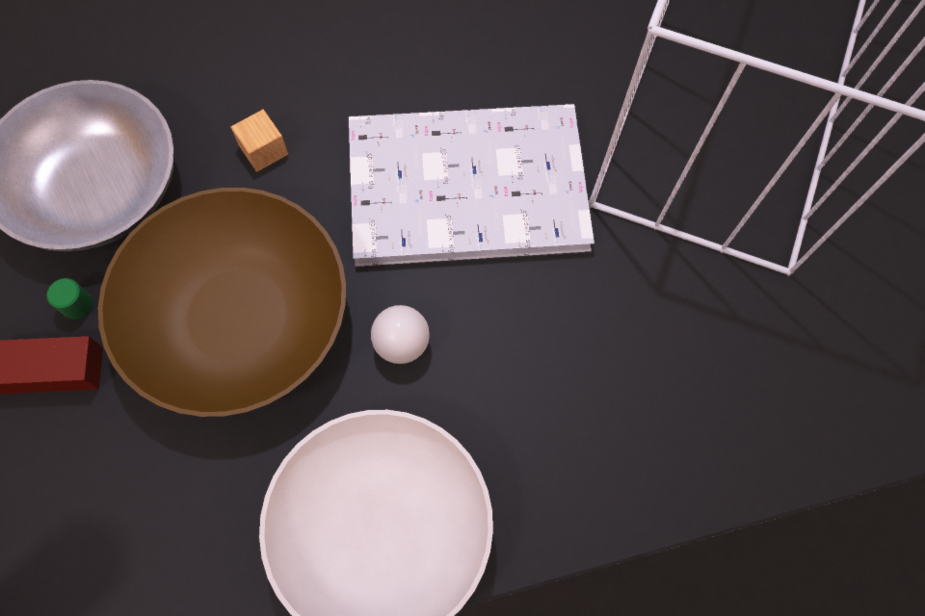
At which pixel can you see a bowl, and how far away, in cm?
[376,520], 53.7 cm

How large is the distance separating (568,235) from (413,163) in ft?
0.416

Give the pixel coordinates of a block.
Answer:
(259,140)

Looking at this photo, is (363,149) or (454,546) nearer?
(454,546)

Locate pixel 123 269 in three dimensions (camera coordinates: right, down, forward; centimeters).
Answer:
(-23.0, -2.6, 56.3)

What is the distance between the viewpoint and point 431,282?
600 millimetres

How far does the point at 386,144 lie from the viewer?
0.623 m

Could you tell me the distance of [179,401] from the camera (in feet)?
1.750

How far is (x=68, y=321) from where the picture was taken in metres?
0.585

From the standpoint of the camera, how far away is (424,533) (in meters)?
0.535

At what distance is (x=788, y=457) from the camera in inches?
22.03

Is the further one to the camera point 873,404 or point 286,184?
point 286,184

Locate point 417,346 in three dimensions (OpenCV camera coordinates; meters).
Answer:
(-0.030, 0.025, 0.551)

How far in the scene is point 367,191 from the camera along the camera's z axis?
609mm

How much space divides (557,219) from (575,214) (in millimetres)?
14

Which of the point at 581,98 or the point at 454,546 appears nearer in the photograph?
the point at 454,546

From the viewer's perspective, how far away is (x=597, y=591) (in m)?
1.188

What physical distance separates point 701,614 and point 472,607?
1.072 feet

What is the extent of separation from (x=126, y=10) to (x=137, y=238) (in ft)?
0.766
